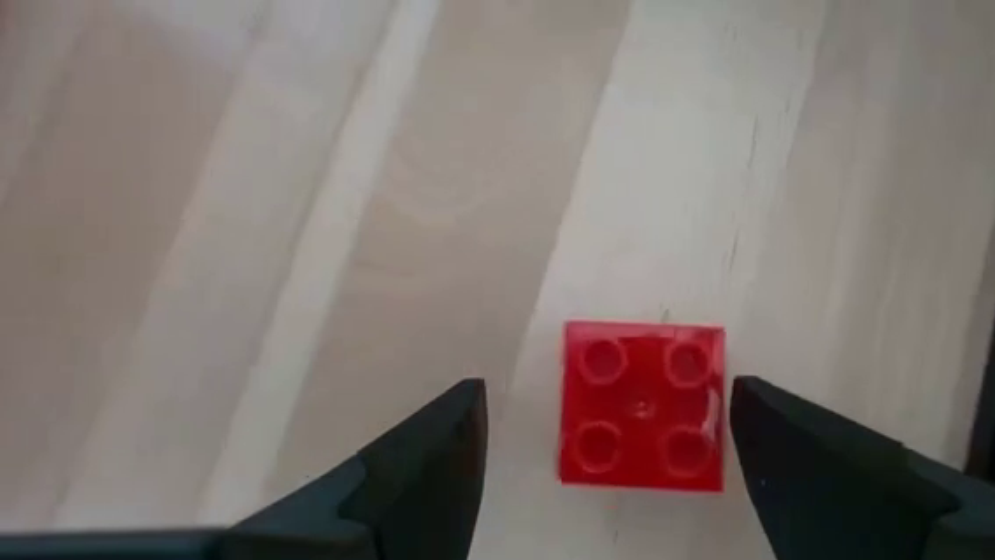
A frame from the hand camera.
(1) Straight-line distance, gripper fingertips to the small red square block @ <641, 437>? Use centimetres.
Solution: 0.7 centimetres.
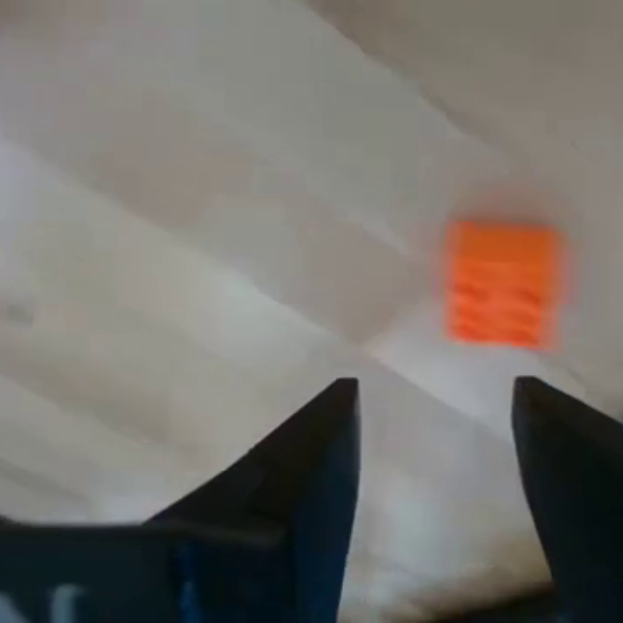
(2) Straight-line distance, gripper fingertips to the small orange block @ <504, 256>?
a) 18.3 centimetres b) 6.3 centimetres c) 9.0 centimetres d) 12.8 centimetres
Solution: b
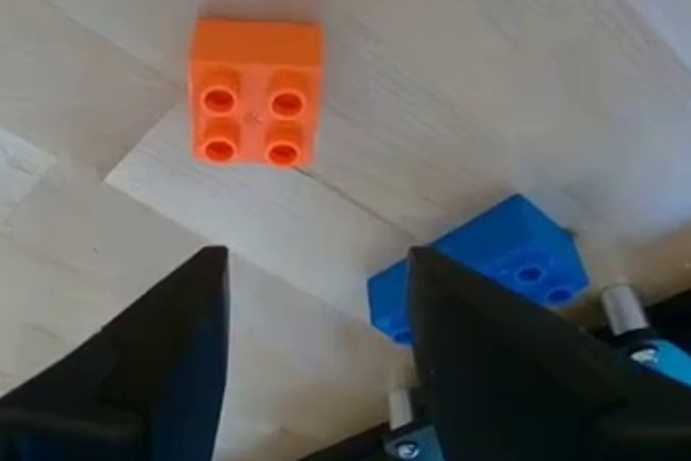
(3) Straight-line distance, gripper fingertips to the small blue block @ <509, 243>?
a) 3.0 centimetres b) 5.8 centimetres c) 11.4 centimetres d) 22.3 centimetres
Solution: c
